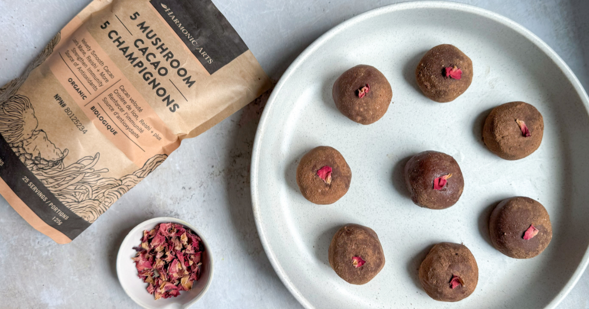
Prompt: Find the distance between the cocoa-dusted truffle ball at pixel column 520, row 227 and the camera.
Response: 24.2cm.

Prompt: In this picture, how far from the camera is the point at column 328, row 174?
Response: 24.4cm.

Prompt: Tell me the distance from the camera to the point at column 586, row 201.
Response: 25.3cm.

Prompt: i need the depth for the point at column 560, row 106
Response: 25.6cm.

